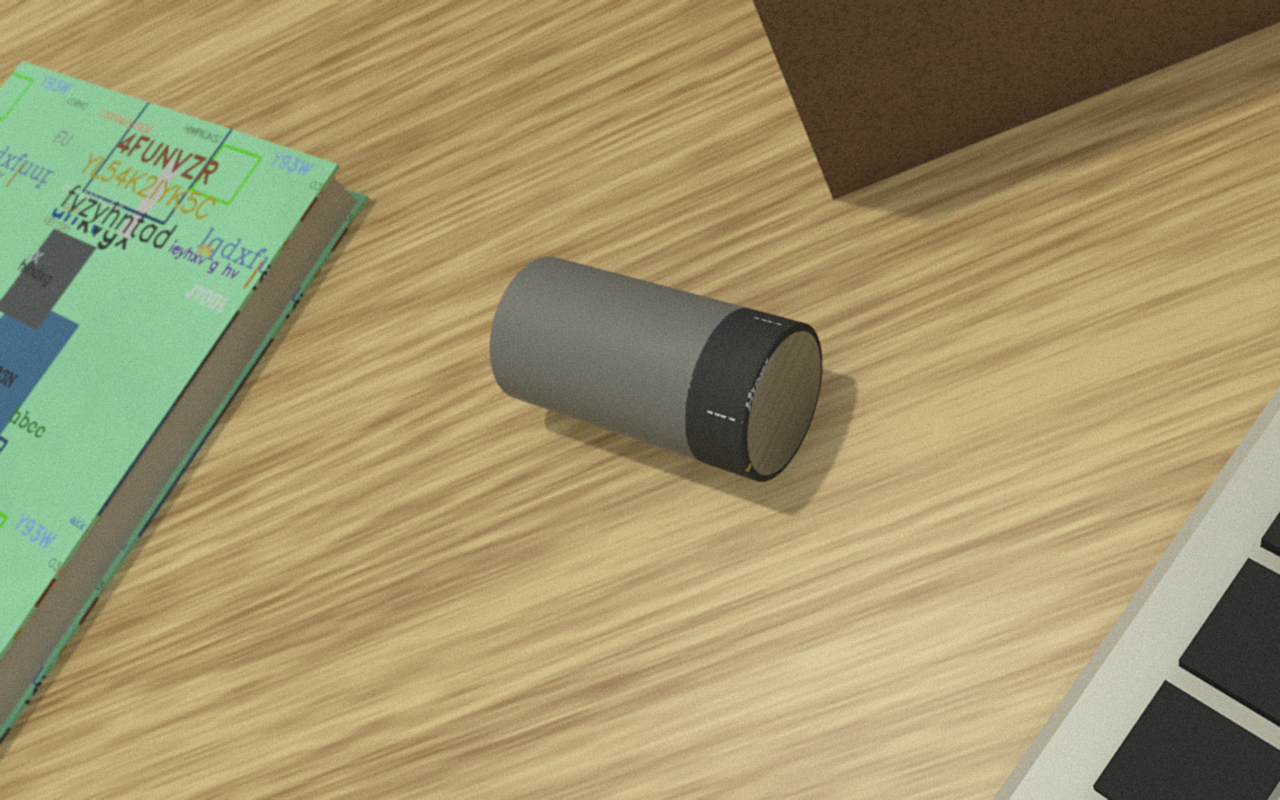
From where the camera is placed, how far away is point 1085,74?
0.212m

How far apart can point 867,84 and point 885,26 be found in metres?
0.012

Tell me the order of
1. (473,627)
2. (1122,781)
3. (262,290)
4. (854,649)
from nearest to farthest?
(1122,781)
(854,649)
(473,627)
(262,290)

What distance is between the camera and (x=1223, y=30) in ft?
0.687

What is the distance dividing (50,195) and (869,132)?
0.636 ft

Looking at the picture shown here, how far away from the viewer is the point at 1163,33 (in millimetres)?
207

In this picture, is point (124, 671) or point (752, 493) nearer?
point (752, 493)

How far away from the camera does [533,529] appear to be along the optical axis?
219mm

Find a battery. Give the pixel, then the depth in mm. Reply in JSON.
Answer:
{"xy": [658, 365], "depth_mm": 194}

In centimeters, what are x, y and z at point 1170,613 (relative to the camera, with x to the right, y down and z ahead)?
(6.8, 2.7, 16.1)

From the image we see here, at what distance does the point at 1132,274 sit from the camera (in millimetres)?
200

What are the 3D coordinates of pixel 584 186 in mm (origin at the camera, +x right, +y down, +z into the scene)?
(-11, -43, 251)

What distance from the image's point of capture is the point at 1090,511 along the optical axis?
7.29 inches

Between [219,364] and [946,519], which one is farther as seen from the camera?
[219,364]

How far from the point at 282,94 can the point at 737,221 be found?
0.423 feet

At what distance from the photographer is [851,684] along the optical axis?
0.186m

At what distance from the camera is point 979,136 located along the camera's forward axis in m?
0.220

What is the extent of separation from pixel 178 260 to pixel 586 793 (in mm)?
146
